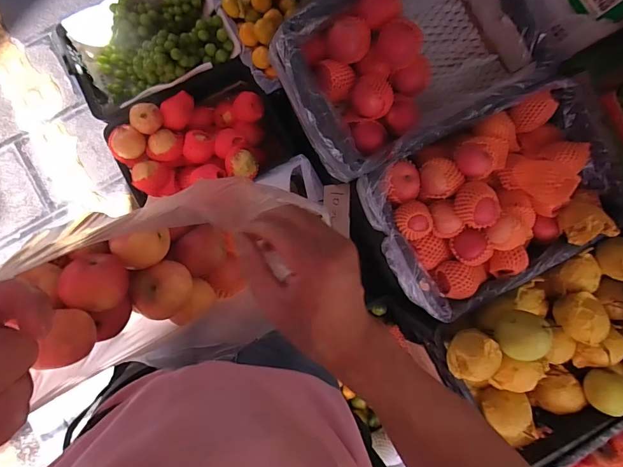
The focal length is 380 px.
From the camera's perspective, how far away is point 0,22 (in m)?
1.25

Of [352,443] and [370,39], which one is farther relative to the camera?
[370,39]

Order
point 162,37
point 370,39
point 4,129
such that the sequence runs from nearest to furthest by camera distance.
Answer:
point 370,39 → point 162,37 → point 4,129

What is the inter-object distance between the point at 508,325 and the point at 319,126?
541 millimetres

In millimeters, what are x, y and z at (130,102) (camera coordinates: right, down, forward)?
(-552, -399, 1082)

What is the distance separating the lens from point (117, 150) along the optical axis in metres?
1.04

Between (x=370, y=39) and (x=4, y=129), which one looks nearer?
(x=370, y=39)

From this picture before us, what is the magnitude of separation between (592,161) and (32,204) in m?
1.70

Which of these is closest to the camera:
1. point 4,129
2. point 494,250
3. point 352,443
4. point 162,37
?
point 352,443

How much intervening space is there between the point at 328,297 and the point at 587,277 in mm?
859

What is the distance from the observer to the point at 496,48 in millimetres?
899

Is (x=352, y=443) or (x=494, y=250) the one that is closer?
(x=352, y=443)

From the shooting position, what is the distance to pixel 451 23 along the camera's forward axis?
911 millimetres

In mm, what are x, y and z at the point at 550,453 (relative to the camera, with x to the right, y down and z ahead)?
(520, 478, 916)

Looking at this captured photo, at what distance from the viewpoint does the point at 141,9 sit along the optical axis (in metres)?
1.05

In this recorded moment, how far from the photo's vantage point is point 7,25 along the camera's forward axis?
4.143 feet

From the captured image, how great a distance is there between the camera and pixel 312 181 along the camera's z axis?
3.777 feet

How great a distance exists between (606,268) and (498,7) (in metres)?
0.63

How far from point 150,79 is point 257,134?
370 mm

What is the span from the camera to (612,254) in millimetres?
871

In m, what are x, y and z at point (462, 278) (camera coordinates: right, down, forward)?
(0.309, 0.088, 0.814)

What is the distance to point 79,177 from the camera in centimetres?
130.1

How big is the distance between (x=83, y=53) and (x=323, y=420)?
1289mm
